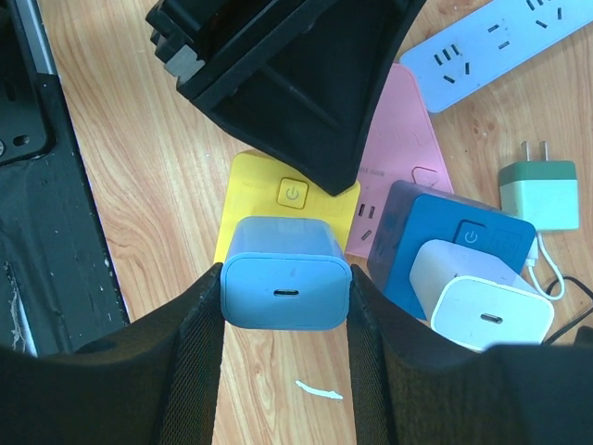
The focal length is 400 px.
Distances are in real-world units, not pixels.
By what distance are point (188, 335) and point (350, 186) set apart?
100mm

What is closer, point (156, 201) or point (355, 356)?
point (355, 356)

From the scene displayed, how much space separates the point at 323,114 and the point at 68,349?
24.8 cm

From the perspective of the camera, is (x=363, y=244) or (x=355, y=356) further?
(x=363, y=244)

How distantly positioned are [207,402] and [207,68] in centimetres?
9.1

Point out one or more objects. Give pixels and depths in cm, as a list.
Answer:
- yellow cube (263, 190): 17.8 cm
- blue cube (435, 218): 18.1 cm

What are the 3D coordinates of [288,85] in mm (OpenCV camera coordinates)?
(-2, -42, 122)

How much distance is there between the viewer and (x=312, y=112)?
13.7 cm

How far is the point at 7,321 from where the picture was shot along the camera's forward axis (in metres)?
0.271

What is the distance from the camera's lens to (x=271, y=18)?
10.1 cm

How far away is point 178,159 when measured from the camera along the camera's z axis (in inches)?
10.89

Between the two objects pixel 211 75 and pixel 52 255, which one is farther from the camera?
pixel 52 255

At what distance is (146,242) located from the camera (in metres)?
0.276

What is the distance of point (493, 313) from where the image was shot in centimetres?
14.4

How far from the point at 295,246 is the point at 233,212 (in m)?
0.055

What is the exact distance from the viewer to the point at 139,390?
0.065m

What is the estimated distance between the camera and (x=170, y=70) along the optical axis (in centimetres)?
10.3

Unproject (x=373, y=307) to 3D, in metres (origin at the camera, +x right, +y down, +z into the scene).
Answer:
(0.019, 0.021, 0.099)
